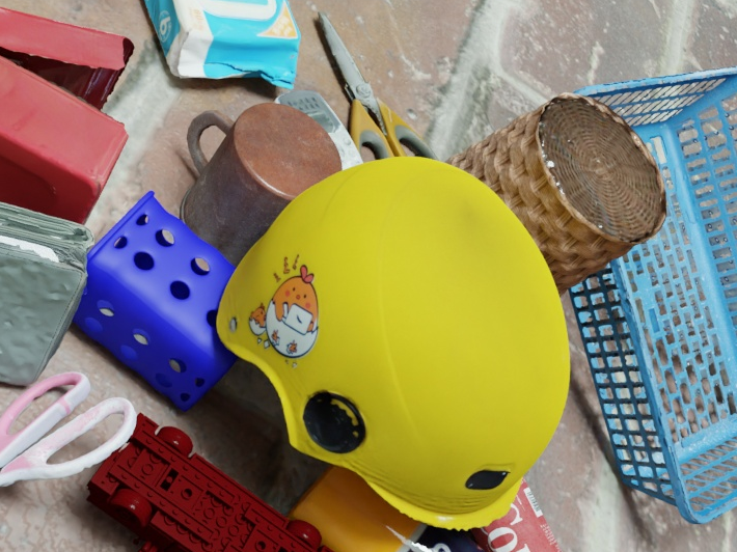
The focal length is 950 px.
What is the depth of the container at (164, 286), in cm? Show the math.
Opposite edges: (94, 243), (231, 367)
True size ≈ 12.4 cm
Size in the image = √((231 - 94)² + (367 - 243)²) = 185 px
Distance = focal length × true size / size in the image = 950 × 12.4 / 185 = 63.7 cm
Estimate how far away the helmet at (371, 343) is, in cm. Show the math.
Opposite edges: (255, 242), (559, 423)
True size ≈ 21.8 cm
Size in the image = √((559 - 255)² + (423 - 242)²) = 354 px
Distance = focal length × true size / size in the image = 950 × 21.8 / 354 = 58.5 cm
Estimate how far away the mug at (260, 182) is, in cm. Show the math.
Opposite edges: (184, 223), (305, 114)
True size ≈ 12.3 cm
Size in the image = √((305 - 184)² + (223 - 114)²) = 163 px
Distance = focal length × true size / size in the image = 950 × 12.3 / 163 = 71.7 cm
